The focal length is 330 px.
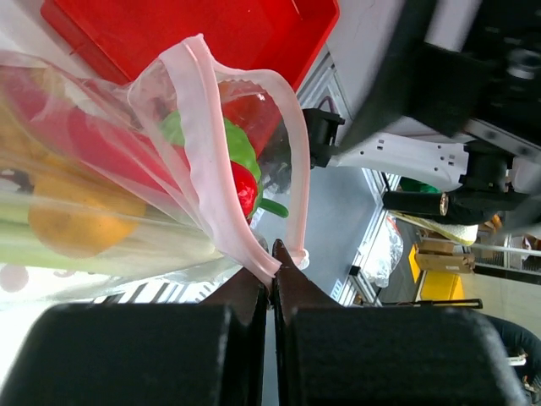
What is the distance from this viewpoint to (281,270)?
0.11 m

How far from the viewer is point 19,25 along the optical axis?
0.32 metres

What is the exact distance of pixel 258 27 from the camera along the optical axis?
0.56m

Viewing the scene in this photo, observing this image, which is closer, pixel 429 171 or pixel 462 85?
pixel 462 85

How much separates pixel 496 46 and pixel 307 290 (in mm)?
196

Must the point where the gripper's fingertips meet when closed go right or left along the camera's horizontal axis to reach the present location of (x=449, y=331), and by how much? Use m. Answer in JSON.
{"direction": "right", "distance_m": 0.020}

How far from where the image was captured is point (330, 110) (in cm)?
75.4

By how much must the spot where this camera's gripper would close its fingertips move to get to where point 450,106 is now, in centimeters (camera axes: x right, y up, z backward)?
(11.9, 8.3, -6.8)

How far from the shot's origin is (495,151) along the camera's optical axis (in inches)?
17.52

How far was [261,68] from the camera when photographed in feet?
1.88

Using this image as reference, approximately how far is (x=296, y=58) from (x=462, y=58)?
16.32 inches

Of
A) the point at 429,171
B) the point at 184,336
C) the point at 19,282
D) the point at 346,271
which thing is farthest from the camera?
the point at 346,271

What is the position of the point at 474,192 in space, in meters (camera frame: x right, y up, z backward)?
(0.276, 0.018, -0.450)

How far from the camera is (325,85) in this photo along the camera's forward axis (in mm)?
734

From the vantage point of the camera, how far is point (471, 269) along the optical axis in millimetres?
3935

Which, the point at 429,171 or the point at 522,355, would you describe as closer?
the point at 429,171

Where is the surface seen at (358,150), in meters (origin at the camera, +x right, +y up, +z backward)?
(0.123, 0.079, -0.475)

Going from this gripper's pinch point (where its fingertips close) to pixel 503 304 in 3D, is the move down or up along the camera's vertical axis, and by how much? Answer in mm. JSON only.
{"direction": "down", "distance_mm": 1189}

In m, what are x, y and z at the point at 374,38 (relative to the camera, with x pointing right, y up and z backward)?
(0.206, 0.340, -0.667)

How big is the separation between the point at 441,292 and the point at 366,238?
12.230 ft

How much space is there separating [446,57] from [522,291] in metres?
4.71

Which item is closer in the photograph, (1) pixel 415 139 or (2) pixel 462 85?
(2) pixel 462 85

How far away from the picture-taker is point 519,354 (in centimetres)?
208.8

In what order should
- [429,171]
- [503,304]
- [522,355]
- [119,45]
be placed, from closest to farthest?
[119,45], [429,171], [522,355], [503,304]

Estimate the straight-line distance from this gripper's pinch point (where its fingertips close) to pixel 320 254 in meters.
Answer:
0.63

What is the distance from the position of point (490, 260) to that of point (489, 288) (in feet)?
1.17
